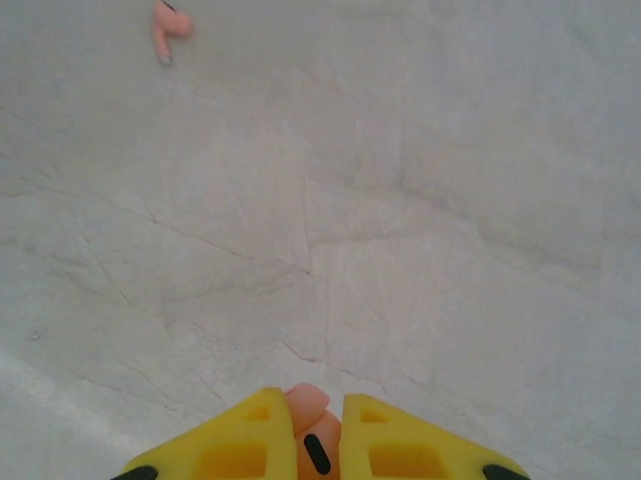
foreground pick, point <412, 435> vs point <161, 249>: point <412, 435>
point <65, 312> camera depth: 24.8 cm
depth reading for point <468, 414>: 28.7 cm
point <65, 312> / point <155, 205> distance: 8.0 cm
